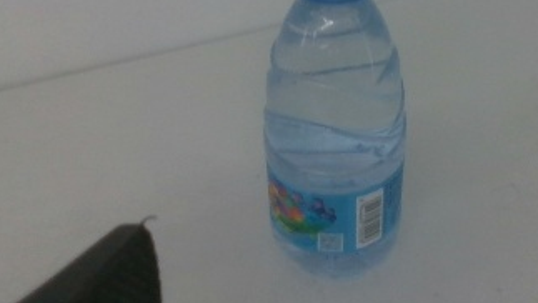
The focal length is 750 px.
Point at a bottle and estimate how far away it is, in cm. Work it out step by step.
Location: (335, 85)
Opposite edges: (267, 105), (403, 105)
Apparent size = 403 - 267 = 136 px
True size: about 6.0 cm
Depth = focal length * true size / apparent size = 750 * 6.0 / 136 = 33.1 cm
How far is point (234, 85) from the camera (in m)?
0.52
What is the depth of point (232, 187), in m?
0.44
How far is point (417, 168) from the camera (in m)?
0.45
